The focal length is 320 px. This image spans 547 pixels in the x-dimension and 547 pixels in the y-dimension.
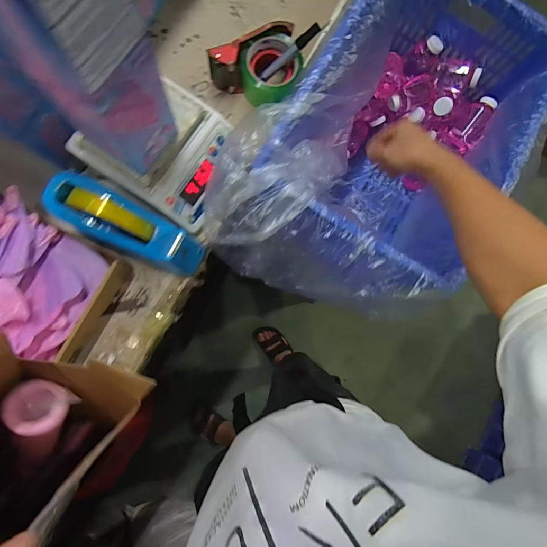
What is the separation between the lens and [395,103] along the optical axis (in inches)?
26.14

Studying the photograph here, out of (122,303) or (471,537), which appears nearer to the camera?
(471,537)

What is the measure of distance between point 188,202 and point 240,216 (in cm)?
10.9

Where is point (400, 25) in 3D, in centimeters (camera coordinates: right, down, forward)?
(25.5, -49.9, 64.8)

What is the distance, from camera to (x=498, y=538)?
0.506 ft

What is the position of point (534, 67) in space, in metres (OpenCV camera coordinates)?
(0.477, -0.377, 0.589)

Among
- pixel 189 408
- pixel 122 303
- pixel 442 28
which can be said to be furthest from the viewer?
pixel 189 408

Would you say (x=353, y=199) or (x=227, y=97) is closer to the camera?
(x=227, y=97)

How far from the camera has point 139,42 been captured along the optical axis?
301 millimetres

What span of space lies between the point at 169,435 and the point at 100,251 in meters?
0.844

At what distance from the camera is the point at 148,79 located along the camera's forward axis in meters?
0.344

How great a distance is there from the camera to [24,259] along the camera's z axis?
43.2cm

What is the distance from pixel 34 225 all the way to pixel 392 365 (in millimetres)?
1236

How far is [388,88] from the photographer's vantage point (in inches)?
25.68

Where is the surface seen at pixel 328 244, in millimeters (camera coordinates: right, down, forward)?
(80, -43, 466)

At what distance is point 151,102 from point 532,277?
0.430m

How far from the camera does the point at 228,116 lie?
0.559 meters

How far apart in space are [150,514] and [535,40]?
1557mm

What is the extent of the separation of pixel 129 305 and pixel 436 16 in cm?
76.1

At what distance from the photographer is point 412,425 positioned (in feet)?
4.125

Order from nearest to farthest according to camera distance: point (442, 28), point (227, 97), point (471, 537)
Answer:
point (471, 537) < point (227, 97) < point (442, 28)

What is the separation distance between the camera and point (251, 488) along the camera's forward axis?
0.941 ft

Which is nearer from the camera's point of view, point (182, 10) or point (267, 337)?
point (182, 10)
